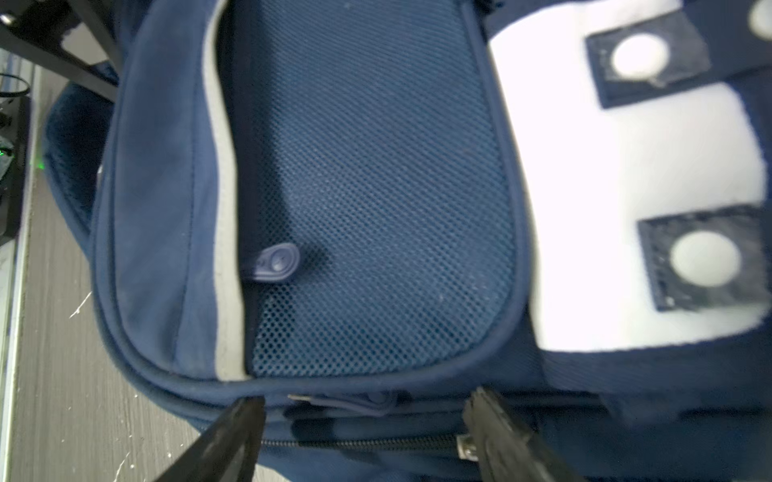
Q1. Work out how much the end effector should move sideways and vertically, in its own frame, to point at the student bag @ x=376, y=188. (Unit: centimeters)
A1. 0.2 cm to the right / 6.0 cm up

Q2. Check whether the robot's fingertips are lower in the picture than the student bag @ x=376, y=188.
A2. yes

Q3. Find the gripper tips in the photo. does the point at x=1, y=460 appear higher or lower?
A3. lower

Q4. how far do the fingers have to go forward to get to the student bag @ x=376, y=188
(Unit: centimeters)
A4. 3.2 cm

